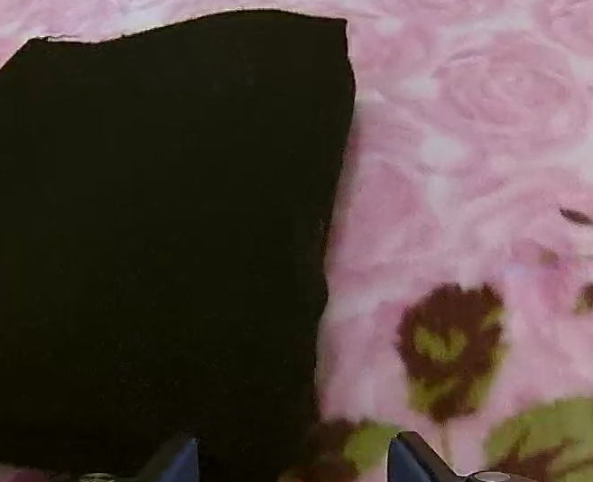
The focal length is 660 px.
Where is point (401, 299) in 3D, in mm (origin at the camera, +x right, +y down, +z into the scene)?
(41, 23, 263)

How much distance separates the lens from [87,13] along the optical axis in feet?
1.852

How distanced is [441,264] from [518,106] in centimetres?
12.9

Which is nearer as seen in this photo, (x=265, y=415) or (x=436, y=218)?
(x=265, y=415)

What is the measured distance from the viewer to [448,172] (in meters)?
0.315

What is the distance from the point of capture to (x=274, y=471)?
0.687 ft

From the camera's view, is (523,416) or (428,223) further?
(428,223)

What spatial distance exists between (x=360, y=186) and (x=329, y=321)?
0.083 meters

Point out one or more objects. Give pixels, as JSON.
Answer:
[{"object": "black garment", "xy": [125, 221]}]

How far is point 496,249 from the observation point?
0.275m

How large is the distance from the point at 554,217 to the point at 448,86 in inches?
4.83

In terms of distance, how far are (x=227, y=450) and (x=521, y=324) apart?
11.9 centimetres

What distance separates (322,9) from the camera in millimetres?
485

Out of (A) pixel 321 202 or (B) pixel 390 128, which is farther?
(B) pixel 390 128

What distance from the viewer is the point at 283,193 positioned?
28.8 cm

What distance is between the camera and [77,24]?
0.552 meters

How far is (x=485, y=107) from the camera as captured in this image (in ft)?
1.157

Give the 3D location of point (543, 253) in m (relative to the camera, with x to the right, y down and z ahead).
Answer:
(0.104, 0.004, 0.269)
